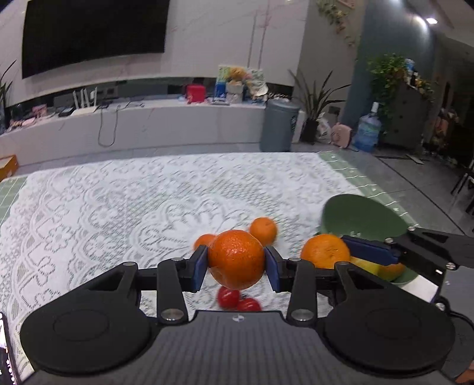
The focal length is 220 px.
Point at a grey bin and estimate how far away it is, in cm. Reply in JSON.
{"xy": [280, 112], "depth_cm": 147.5}
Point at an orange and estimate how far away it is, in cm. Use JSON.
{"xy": [236, 256], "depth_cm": 13.2}
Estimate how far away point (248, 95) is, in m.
1.73
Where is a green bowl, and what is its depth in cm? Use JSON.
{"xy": [348, 214], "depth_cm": 37.4}
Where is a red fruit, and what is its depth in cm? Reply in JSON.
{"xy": [227, 298], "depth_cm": 24.4}
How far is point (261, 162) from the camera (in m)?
0.60
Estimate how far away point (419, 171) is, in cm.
211.7
